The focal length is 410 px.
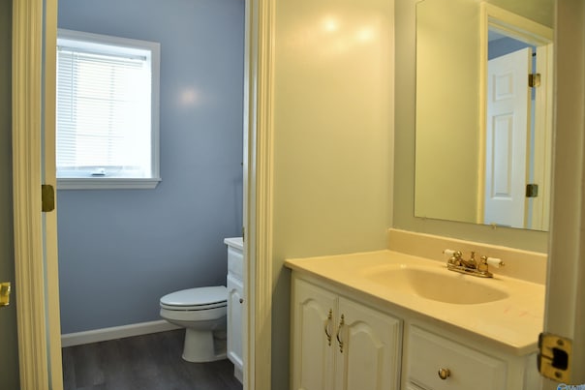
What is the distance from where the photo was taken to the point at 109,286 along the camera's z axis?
293cm

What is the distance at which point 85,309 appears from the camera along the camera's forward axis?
2.87 metres

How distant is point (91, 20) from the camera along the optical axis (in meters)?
2.77

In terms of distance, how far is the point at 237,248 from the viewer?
2290 mm

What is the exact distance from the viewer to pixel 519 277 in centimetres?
146

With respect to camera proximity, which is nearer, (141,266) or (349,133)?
(349,133)

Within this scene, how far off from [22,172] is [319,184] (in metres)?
1.08

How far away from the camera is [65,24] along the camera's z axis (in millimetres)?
2696

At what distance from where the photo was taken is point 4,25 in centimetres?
120

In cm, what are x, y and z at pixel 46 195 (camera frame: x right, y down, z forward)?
(-78, 0, 128)

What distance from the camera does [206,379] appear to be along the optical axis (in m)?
2.43

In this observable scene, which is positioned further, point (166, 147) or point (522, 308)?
point (166, 147)

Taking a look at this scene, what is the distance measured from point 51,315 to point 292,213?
0.93 m

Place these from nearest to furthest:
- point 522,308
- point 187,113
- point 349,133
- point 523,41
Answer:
1. point 522,308
2. point 523,41
3. point 349,133
4. point 187,113

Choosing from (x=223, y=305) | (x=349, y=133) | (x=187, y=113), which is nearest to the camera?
(x=349, y=133)

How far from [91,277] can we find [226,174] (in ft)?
4.05

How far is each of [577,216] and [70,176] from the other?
2.98 m

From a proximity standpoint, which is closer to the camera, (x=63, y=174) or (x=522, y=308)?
(x=522, y=308)

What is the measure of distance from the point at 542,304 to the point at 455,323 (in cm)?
38

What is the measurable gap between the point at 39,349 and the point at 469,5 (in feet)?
6.57

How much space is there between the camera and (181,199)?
3.15 meters

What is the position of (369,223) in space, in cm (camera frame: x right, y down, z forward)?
(36, 13, 193)

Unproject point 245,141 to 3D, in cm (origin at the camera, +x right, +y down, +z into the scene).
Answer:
(-19, -22, 169)
